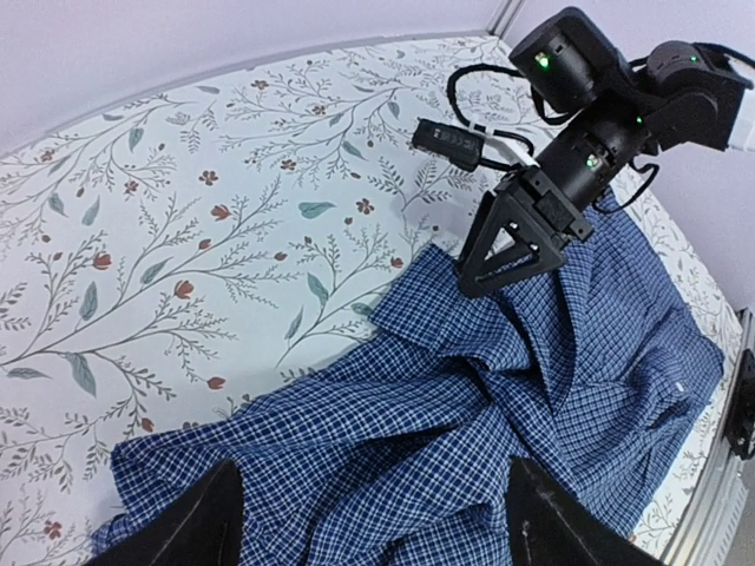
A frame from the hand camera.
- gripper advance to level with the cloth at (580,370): 205 millimetres.
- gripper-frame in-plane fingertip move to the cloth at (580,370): 193 millimetres to the right, then 136 millimetres down.
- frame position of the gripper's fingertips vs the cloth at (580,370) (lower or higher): Lower.
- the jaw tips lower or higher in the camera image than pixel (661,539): Higher.
